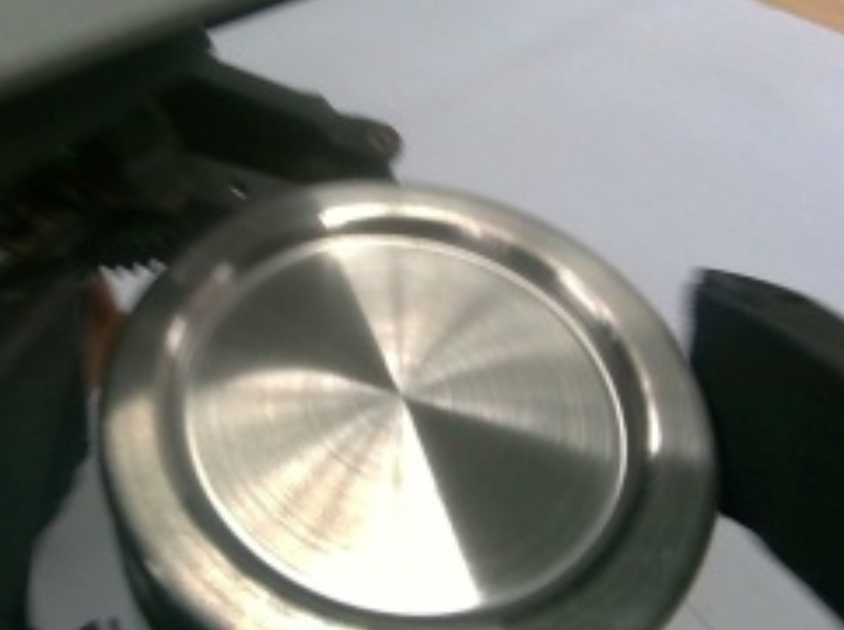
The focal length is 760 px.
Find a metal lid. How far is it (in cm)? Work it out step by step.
Location: (411, 439)
Edges: (103, 434), (709, 434)
Span in pixels = 709 − 103 = 606 px
True span ≈ 6.4 cm
Depth = focal length × true span ÷ span in pixels = 760 × 6.4 ÷ 606 = 8.0 cm
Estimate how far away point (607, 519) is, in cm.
7.5
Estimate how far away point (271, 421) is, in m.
0.080
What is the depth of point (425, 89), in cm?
41.9
